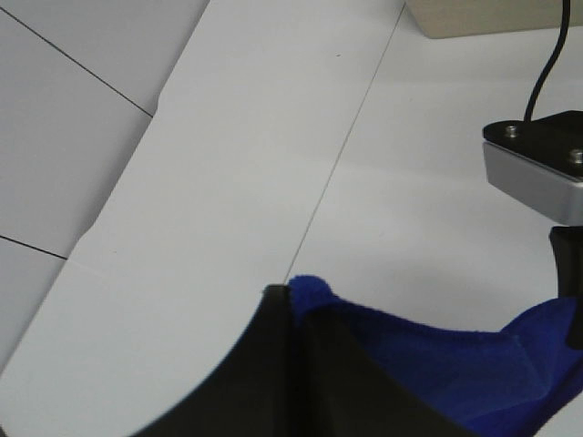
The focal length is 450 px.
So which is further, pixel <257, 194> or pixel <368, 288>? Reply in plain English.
Probably pixel <257, 194>.
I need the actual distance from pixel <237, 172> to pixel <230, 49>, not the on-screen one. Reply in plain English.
Looks like 13.5 inches.
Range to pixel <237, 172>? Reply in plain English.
Its depth is about 34.3 inches.
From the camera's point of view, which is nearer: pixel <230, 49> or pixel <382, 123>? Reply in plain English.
That's pixel <382, 123>.
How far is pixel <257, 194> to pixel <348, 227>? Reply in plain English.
8.0 inches
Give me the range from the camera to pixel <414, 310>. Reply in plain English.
It's roughly 23.1 inches from the lens.
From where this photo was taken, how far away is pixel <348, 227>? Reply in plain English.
The depth is 27.3 inches.
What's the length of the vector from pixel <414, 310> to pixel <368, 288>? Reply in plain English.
About 2.9 inches apart.
